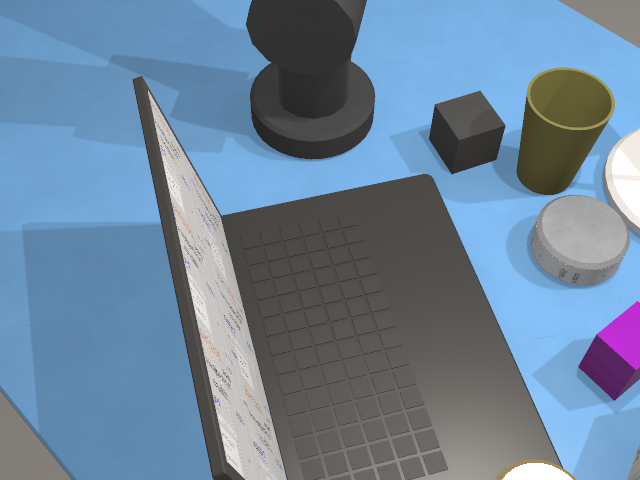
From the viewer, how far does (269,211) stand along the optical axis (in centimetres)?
81.0

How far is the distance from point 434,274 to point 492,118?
175 millimetres

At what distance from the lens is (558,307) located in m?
0.77

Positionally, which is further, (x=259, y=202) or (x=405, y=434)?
(x=259, y=202)

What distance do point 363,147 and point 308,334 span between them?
234 mm

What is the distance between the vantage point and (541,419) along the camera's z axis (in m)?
0.69

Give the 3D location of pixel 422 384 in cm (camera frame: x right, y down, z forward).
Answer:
(8.6, 12.1, 70.6)

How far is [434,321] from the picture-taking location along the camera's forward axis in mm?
741

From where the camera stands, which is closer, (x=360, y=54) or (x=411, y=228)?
(x=411, y=228)

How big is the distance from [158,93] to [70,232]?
0.20 m

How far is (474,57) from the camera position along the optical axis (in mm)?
954

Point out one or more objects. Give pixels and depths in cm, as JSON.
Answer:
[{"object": "cup", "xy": [552, 142], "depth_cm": 76.8}, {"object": "laptop", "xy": [338, 332], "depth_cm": 73.3}]

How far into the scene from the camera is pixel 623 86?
93.0 centimetres

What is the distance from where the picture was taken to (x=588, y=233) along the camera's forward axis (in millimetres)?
770

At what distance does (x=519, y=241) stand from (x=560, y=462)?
223 millimetres

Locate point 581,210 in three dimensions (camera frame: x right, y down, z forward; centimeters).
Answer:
(24.3, -2.7, 78.5)

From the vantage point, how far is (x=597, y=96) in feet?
2.59
